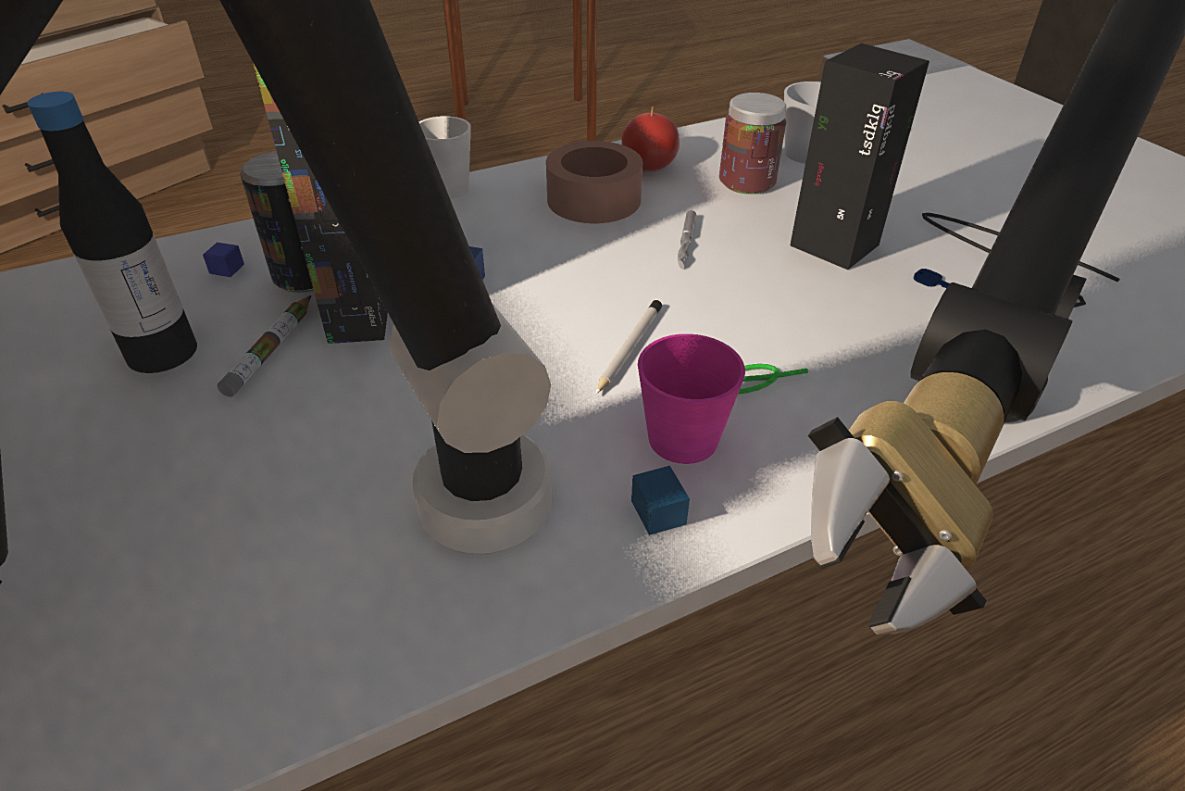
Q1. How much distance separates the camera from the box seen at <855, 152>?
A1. Roughly 30.4 inches from the viewpoint.

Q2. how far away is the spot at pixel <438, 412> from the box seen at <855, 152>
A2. Straight line: 20.2 inches.

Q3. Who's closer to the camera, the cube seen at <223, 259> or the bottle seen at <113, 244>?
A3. Closer: the bottle

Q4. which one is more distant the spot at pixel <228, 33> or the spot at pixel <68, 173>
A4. The spot at pixel <228, 33> is further.

